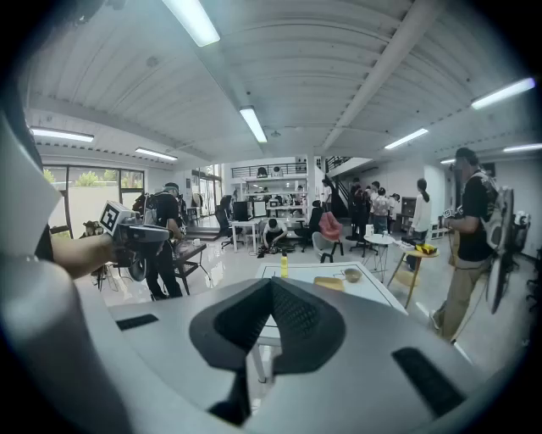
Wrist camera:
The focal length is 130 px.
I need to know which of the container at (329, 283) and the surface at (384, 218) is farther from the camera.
surface at (384, 218)
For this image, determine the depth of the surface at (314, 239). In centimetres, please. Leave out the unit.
169.7
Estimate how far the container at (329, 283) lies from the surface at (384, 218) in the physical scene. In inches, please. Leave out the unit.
122.0
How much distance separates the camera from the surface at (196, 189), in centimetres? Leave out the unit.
562.6
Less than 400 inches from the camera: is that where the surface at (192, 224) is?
yes
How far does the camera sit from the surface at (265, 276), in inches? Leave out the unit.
32.1
